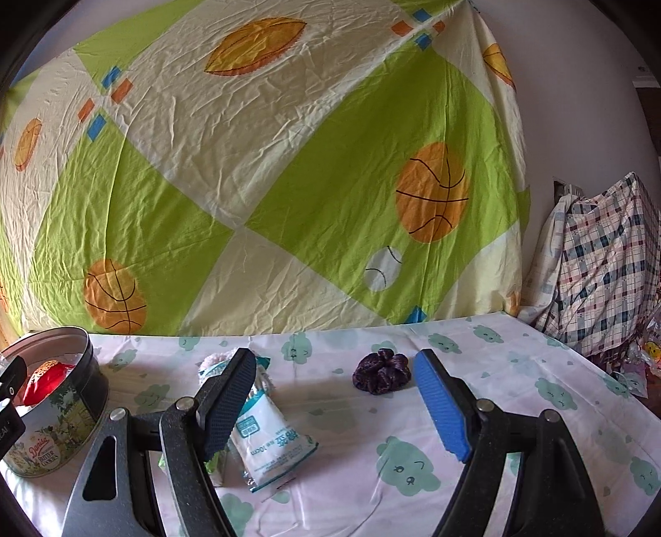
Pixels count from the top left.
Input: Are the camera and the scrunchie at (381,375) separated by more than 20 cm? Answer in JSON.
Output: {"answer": true}
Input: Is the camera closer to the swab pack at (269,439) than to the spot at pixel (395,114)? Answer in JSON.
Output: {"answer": true}
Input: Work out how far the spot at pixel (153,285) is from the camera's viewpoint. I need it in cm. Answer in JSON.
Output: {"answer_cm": 32.8}
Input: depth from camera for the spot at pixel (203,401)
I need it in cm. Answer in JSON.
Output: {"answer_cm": 7.0}
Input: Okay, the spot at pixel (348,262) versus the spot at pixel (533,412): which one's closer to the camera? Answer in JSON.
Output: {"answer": "spot at pixel (533,412)"}
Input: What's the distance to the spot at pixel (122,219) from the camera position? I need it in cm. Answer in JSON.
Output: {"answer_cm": 28.4}
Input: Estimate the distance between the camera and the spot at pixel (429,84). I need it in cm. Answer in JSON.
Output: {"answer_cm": 32.5}
